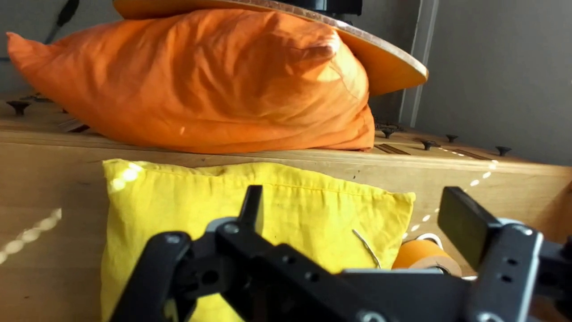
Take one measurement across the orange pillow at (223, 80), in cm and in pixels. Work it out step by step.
Actual size: about 40.9 cm
Edges: (32, 85), (366, 77)
Size in the image = sqrt((366 - 32)^2 + (85 - 77)^2) = 334 px
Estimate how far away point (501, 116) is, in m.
0.86
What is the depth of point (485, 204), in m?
0.58
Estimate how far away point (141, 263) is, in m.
0.10
